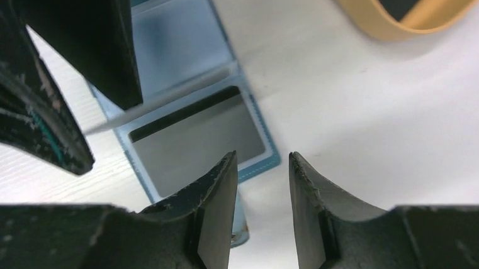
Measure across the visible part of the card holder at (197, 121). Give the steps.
Actual size ≈ 10.0 cm
Edge pixels: (108, 118), (237, 61)
Apparent size = √((237 - 108)² + (118 - 61)²) = 141 px
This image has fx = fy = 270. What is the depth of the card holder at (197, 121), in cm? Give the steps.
Depth = focal length · actual size / apparent size = 270 · 10.0 / 141 = 19.1 cm
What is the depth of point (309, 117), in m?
0.213
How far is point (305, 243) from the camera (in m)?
0.090
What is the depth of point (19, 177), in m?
0.196
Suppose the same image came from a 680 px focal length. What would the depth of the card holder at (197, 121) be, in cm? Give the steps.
Depth = focal length · actual size / apparent size = 680 · 10.0 / 141 = 48.2 cm
